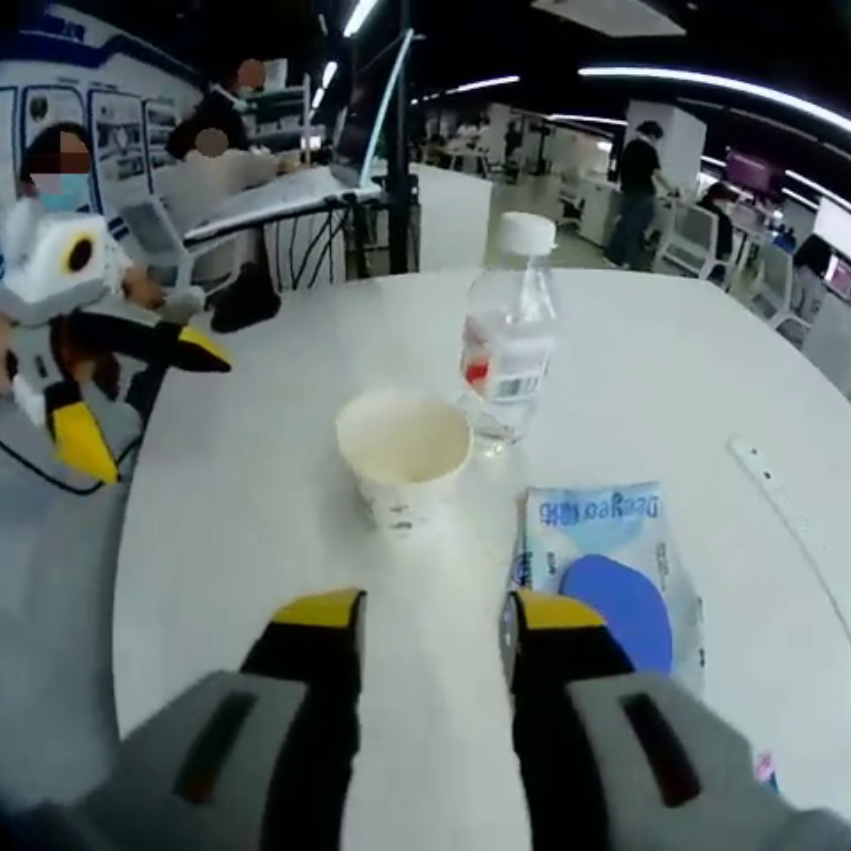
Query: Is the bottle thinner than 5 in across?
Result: Yes
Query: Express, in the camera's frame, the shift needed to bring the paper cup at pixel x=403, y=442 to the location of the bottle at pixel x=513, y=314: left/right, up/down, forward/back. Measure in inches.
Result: Right by 2.5 in, up by 2.9 in, back by 0.9 in
